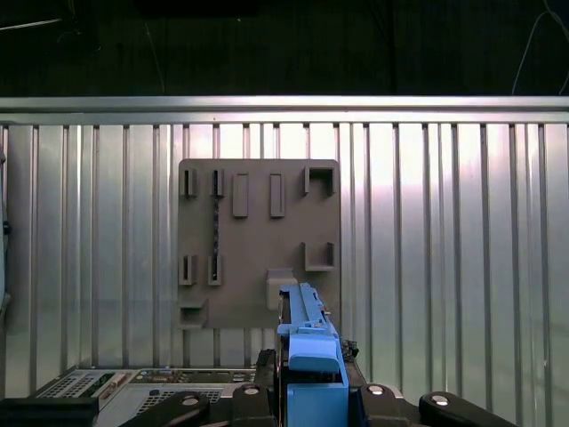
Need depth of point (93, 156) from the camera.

18.1 inches.

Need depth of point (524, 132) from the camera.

18.5 inches.

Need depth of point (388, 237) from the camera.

18.2 inches.

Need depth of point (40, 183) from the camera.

17.9 inches.

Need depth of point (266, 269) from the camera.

17.6 inches.

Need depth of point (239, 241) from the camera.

17.6 inches.

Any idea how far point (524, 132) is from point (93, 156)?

22.7 inches.

